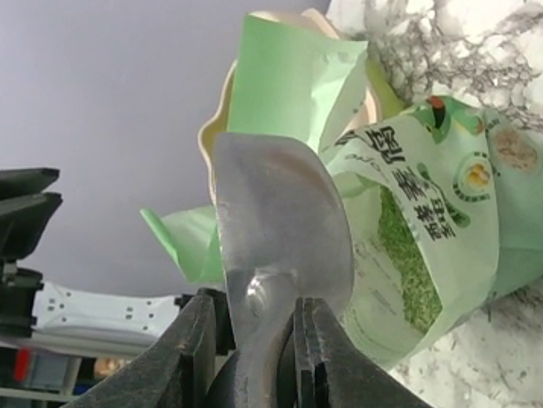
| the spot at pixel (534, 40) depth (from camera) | 21 inches |
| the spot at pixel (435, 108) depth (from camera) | 18 inches |
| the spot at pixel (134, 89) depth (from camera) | 38 inches |
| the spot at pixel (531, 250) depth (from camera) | 16 inches |
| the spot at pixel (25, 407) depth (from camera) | 104 inches |
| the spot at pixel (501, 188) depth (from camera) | 16 inches |
